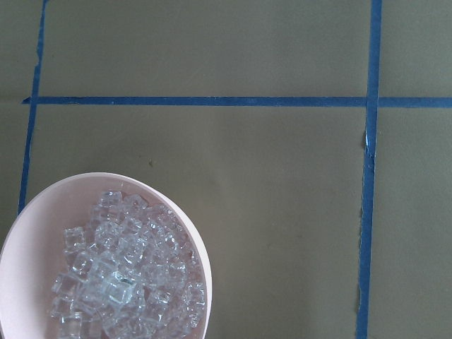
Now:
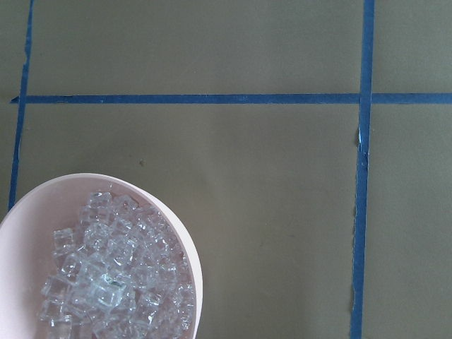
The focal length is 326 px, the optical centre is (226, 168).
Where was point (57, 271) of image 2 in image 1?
[68, 269]
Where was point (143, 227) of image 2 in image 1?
[153, 226]
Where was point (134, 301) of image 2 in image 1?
[143, 299]
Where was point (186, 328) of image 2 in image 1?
[195, 325]
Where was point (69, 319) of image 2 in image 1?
[79, 316]
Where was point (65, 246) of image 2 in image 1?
[75, 244]
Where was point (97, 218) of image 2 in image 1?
[108, 217]
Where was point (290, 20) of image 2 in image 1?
[299, 24]
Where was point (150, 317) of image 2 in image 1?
[159, 314]
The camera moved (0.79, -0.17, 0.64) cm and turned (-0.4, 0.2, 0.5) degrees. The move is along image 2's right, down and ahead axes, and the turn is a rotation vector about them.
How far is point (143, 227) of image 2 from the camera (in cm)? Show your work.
Match in image 1: (153, 226)
Lens distortion: small
With the camera's turn undone = (153, 226) rotated by (0.4, -0.2, -0.5) degrees = (152, 224)
Shift in x = 152 − 143 = 9 px, too small to triangulate
Estimated depth ≈ 31.8 cm
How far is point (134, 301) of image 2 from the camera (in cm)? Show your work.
Match in image 1: (143, 299)
Lens distortion: small
With the camera's turn undone = (143, 299) rotated by (0.4, -0.2, -0.5) degrees = (143, 297)
Shift in x = 143 − 134 = 9 px, too small to triangulate
Estimated depth ≈ 31.2 cm
